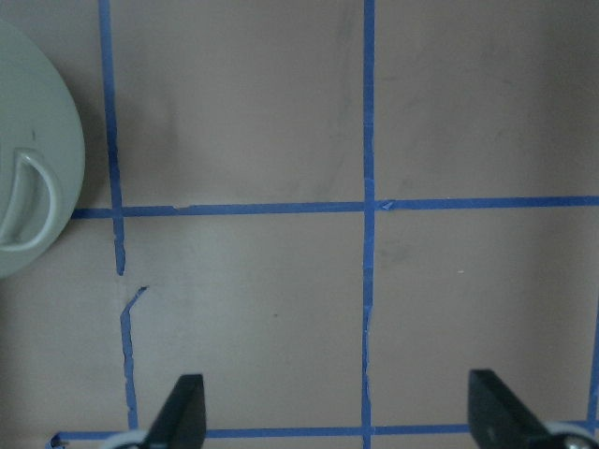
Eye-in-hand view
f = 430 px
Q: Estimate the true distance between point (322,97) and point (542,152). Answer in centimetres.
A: Best guess: 21.6 centimetres.
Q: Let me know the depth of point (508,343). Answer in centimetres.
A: Looks like 44.2 centimetres.
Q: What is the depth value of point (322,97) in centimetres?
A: Close to 40.4 centimetres.
